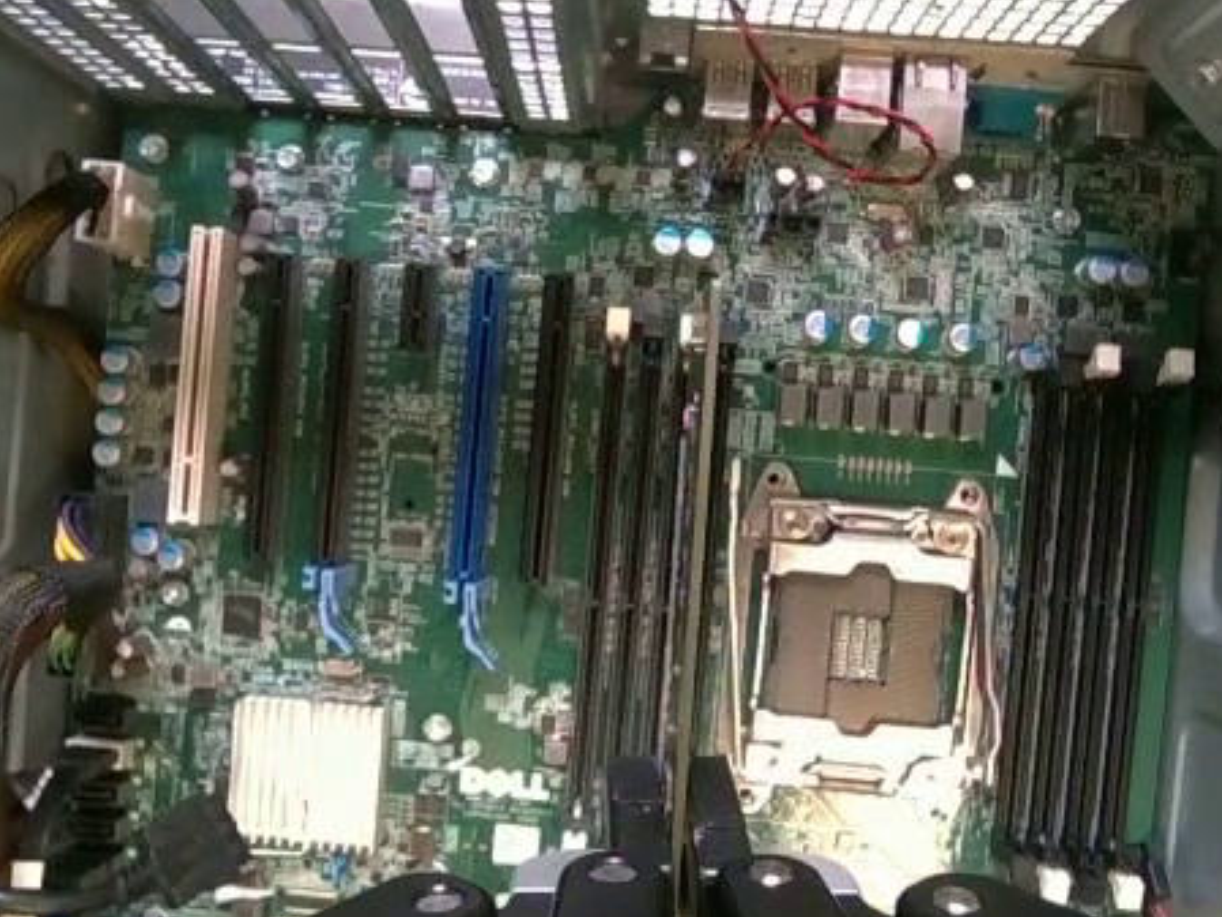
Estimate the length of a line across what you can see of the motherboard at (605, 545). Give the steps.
Actual size ~ 30.6 cm
Endpoints: (129, 553), (1179, 537)
Size in the image = sqrt((1179 - 129)**2 + (553 - 537)**2) = 1050 px
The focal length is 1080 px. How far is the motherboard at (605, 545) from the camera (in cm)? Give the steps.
Distance from the camera = focal length * actual size / size in the image = 1080 * 30.6 / 1050 = 31.5 cm
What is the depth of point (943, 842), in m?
0.31
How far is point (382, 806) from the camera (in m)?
0.32
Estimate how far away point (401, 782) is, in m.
0.32
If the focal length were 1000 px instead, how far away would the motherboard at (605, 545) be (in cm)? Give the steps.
Distance from the camera = focal length * actual size / size in the image = 1000 * 30.6 / 1050 = 29.1 cm
